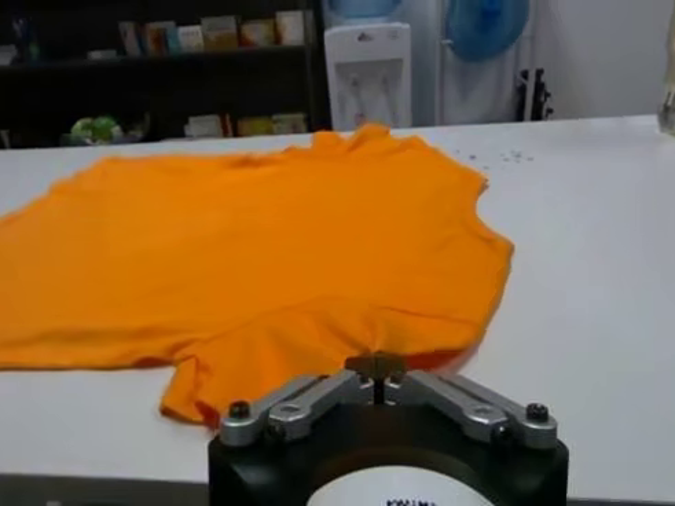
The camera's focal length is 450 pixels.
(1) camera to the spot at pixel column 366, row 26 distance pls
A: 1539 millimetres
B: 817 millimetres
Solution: A: 1539 millimetres
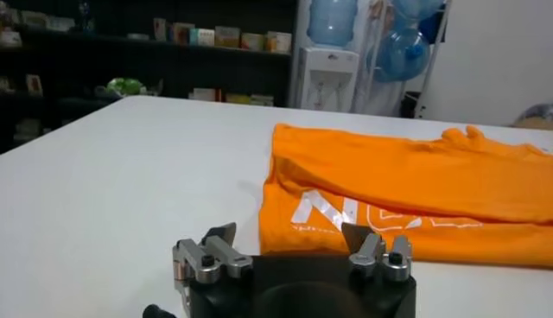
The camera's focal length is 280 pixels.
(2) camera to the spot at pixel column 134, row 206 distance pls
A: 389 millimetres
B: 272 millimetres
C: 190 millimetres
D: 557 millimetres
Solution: B: 272 millimetres
